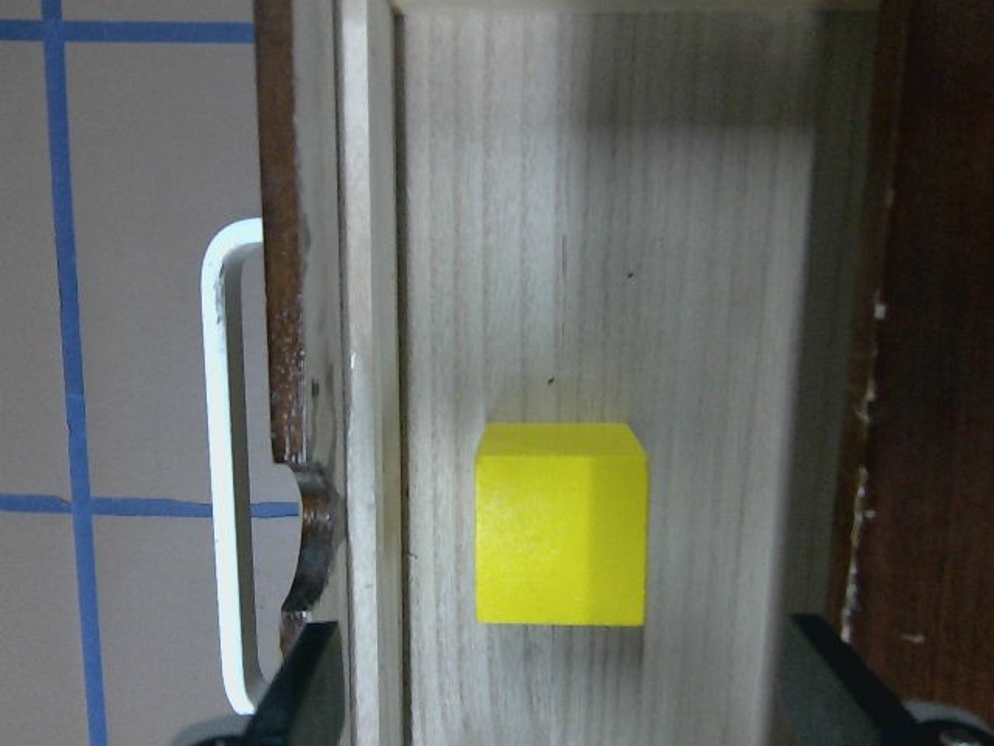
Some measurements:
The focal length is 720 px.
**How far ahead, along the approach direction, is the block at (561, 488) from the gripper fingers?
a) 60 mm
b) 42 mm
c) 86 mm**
b

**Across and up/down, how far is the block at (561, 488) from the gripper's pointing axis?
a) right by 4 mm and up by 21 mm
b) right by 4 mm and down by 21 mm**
a

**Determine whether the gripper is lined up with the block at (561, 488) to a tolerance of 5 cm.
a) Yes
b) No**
a

